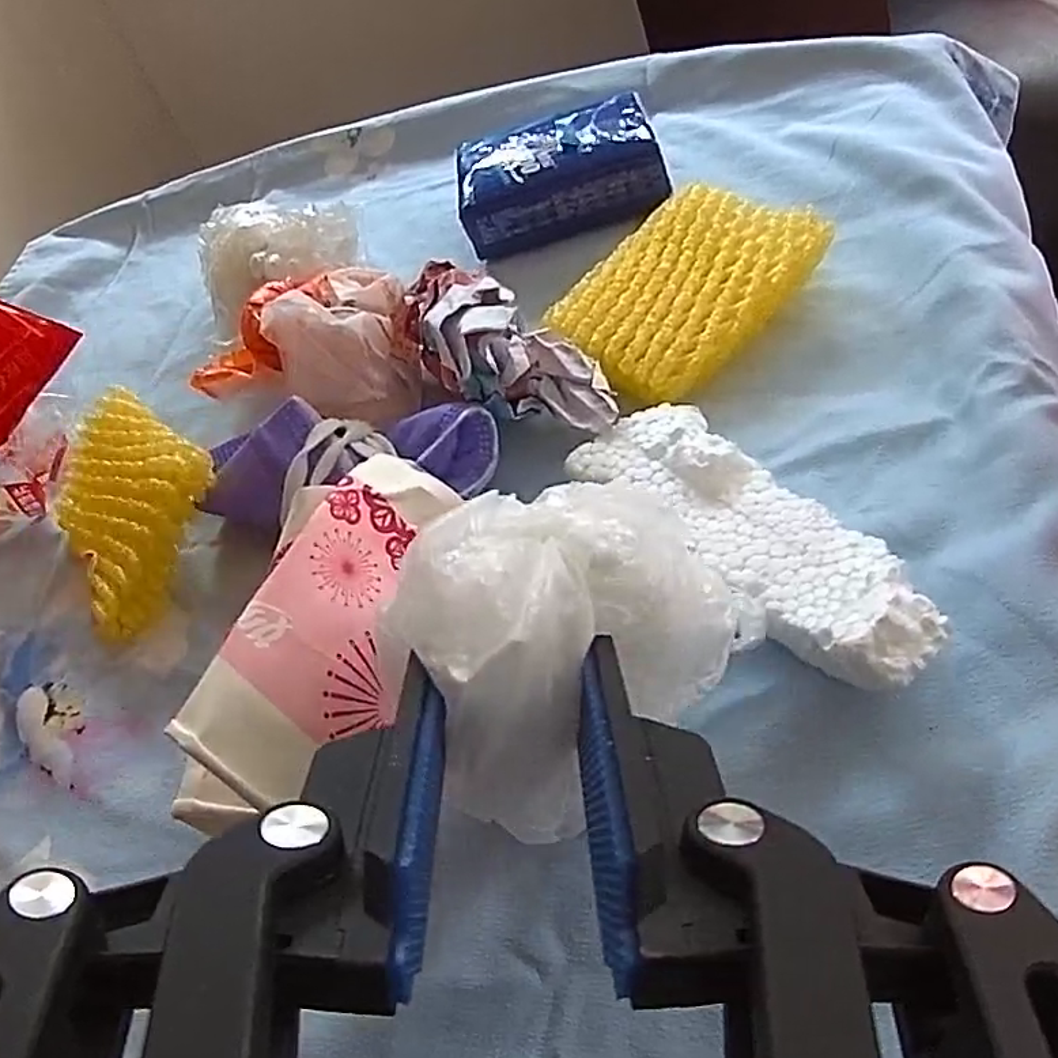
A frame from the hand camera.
Q1. Which vertical edge of the frame is not the closest one to the pink patterned wrapper, left or right?
A1. right

Q2. Which half of the frame is the better place to drop a tool that must not touch the pink patterned wrapper, right or left?
A2. right

Q3. Viewed upside down, would the pink patterned wrapper look higher in the photo than the blue tissue packet at 567,174?
A3. yes

